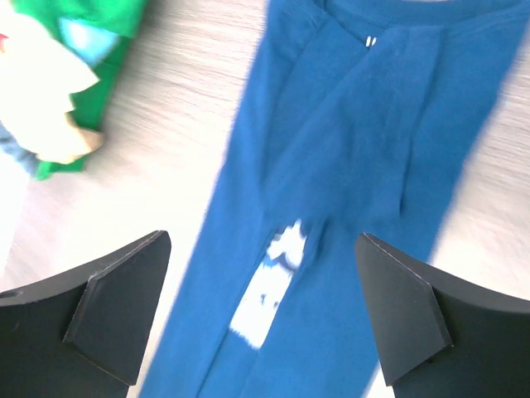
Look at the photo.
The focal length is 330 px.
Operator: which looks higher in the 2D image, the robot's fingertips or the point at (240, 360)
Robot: the robot's fingertips
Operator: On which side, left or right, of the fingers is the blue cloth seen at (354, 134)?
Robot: right
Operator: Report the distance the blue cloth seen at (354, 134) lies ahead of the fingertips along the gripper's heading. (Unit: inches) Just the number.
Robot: 6
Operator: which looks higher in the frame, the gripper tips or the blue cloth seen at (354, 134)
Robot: the blue cloth seen at (354, 134)
